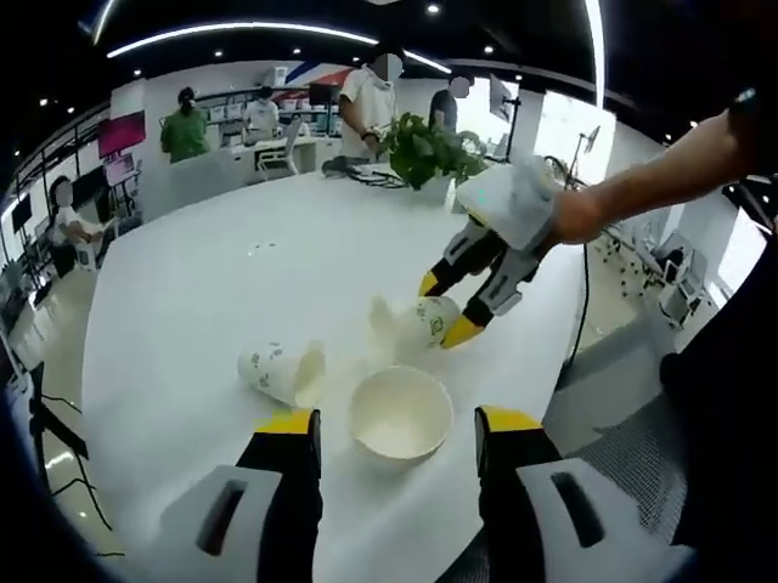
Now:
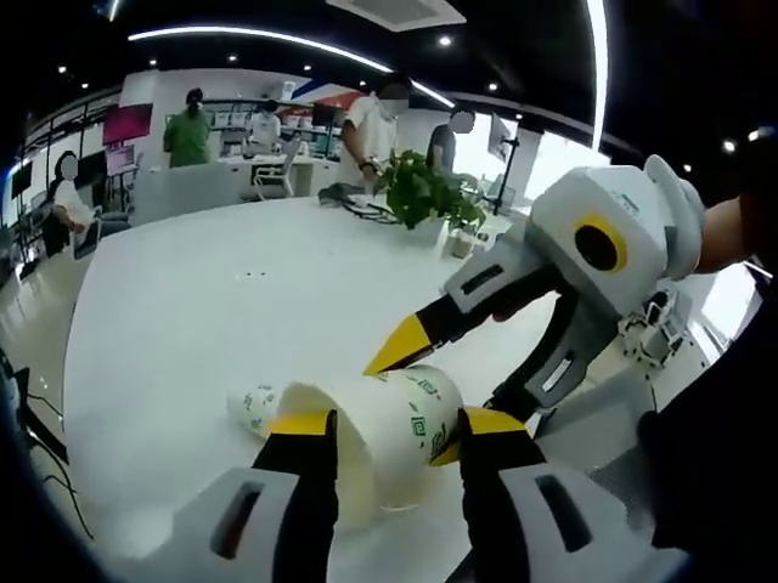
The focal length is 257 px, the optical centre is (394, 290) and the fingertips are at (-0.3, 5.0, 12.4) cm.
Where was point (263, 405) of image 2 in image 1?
[270, 359]
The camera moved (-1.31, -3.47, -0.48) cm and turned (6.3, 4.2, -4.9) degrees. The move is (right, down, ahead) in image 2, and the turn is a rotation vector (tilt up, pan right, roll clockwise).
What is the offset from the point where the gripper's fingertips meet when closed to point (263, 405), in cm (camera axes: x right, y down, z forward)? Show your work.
In image 1: (270, 359)
Lens distortion: too large to triangulate
Depth: about 22.3 cm
Right of the camera: about -13.7 cm
Down from the camera: about 11.9 cm
Offset = (right, down, depth) - fingertips = (-13.7, 11.9, 22.3) - (-0.3, 5.0, 12.4) = (-13.4, 6.9, 9.9) cm
Is that point where the fingertips would close? no
